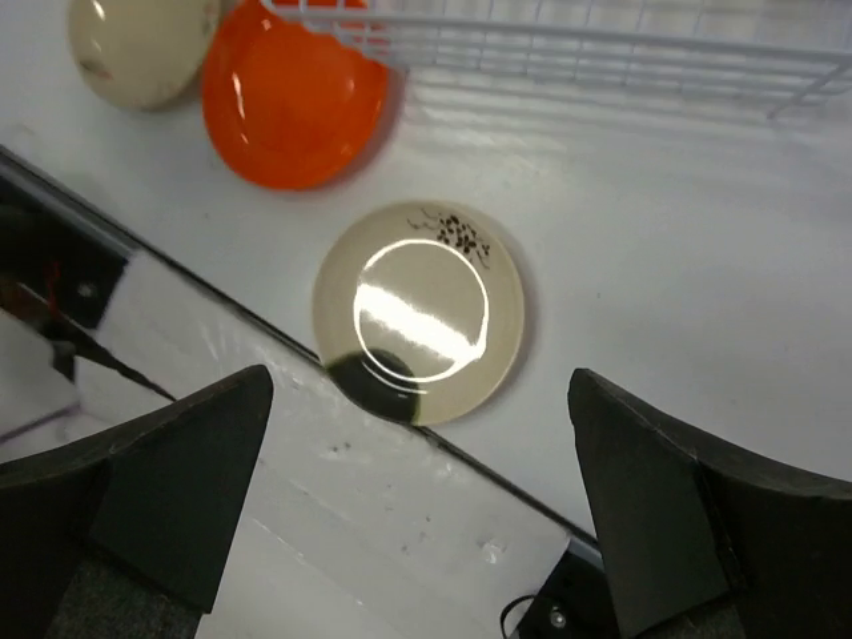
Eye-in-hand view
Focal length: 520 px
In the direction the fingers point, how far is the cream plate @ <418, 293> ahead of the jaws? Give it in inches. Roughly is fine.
About 7 in along the axis.
